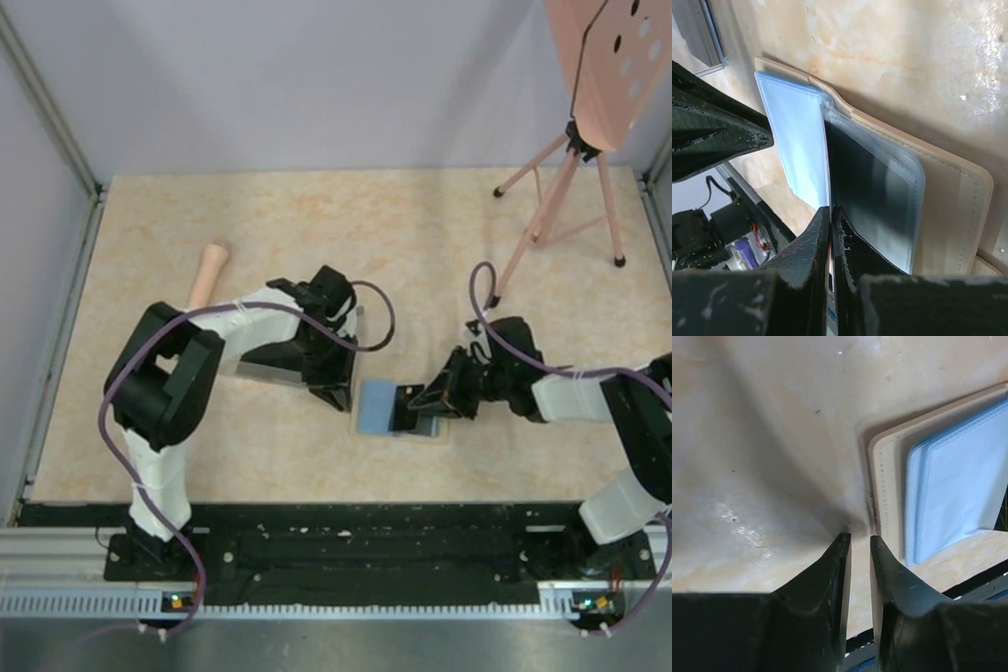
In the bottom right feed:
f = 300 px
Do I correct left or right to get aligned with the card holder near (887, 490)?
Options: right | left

right

